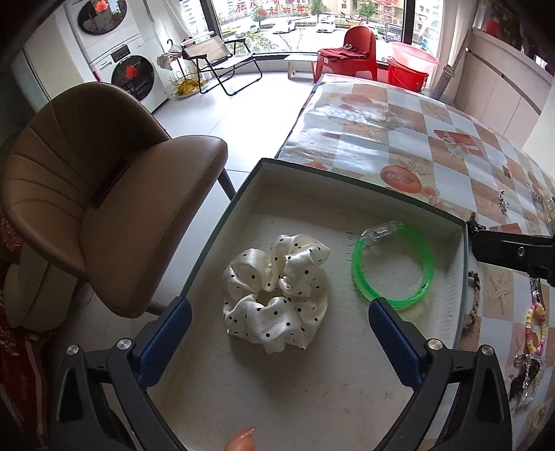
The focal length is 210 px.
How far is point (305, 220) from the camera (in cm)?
19.7
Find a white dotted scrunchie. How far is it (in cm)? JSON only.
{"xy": [291, 317], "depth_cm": 13.0}
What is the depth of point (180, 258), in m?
0.838
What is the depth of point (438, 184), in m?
0.206
